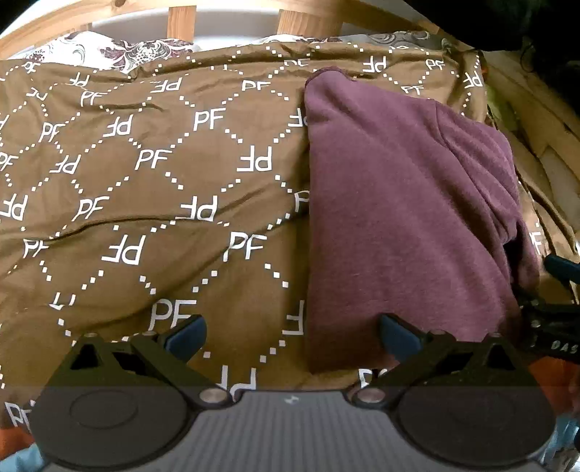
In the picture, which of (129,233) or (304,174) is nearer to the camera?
(129,233)

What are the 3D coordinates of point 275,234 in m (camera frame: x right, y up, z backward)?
(-0.013, 0.013, -0.207)

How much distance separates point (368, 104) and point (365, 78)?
0.319 ft

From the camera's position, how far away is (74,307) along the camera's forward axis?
0.466 feet

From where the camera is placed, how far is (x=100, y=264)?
16.4 centimetres

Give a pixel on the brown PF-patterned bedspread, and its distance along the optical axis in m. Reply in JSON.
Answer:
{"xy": [144, 181], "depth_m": 0.200}

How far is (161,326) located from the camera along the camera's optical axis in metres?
0.163

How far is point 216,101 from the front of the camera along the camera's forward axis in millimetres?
241

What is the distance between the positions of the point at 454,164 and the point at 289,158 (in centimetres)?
15.0

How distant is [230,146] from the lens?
231mm

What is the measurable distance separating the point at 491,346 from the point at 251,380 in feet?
0.438

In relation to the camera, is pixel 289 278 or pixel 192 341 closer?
pixel 192 341

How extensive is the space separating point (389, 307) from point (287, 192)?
13.2 centimetres

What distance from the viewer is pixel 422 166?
0.643 ft

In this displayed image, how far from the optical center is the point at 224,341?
0.532 feet

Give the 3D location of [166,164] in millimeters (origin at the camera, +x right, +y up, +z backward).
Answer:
(-112, 77, -212)

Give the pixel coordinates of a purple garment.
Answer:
(405, 217)

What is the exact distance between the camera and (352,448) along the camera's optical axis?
1.61 inches
